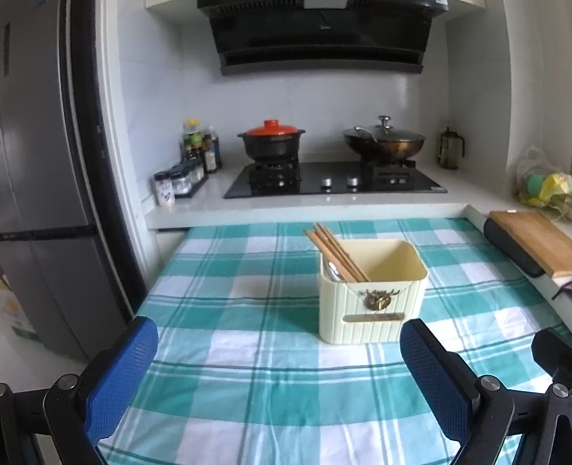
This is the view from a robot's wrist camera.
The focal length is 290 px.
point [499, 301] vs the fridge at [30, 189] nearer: Point [499, 301]
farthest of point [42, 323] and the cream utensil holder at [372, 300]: Point [42, 323]
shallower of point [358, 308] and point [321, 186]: Point [358, 308]
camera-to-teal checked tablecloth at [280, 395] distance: 35.8 centimetres
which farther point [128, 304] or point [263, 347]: Point [128, 304]
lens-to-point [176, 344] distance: 44.7 centimetres
